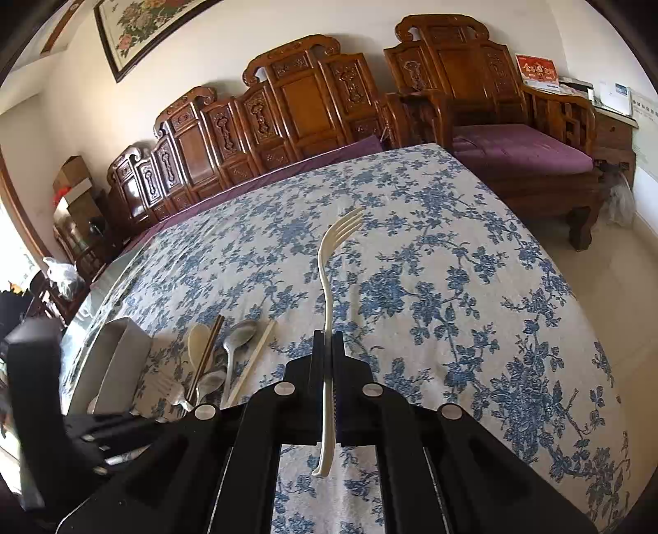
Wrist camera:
[request] whats closer to the camera the spot at pixel column 401, row 111 or the spot at pixel column 234, row 195
[reply] The spot at pixel column 401, row 111 is nearer.
[request] Find the distance between the spot at pixel column 504, row 140 and the camera. No need to be exact.
[reply] About 65 centimeters from the camera.
[request] What's the camera depth reading for the spot at pixel column 400, row 286? No need to be exact.
[reply] It's 25 centimeters away.
[request] For my depth test, please say which of the spot at pixel column 191, row 255 and the spot at pixel column 178, row 187 is the farther object.
[reply] The spot at pixel column 178, row 187 is the farther one.
